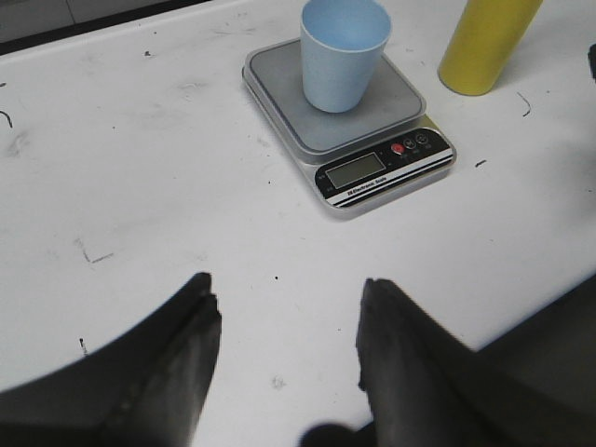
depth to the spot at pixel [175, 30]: 0.533 m
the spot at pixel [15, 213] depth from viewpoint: 0.391 m
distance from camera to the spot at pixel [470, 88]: 0.505 m
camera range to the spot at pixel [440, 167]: 0.430 m
